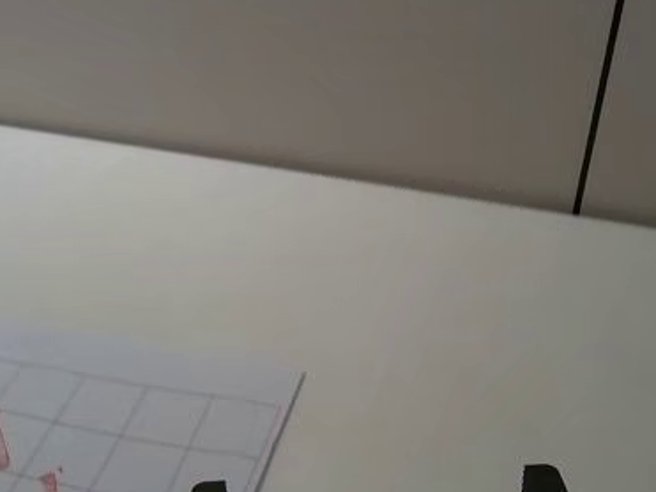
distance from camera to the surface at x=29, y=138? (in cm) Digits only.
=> 57.9
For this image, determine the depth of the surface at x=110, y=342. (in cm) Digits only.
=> 40.9
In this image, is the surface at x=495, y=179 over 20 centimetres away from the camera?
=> yes
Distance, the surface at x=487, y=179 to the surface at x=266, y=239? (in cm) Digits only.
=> 15.4
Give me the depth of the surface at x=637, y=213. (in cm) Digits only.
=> 44.7
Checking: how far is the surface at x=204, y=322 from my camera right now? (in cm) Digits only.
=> 41.5
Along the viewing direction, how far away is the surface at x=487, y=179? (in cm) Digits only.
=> 47.3
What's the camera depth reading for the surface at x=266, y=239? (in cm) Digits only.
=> 46.3
